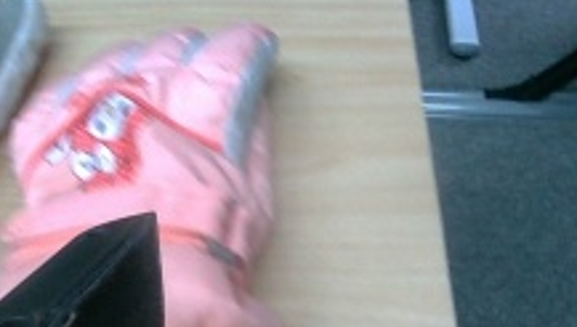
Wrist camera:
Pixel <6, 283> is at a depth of 0.17 m.
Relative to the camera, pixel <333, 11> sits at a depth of 0.36 m.
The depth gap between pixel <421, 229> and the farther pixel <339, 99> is 0.06 m.
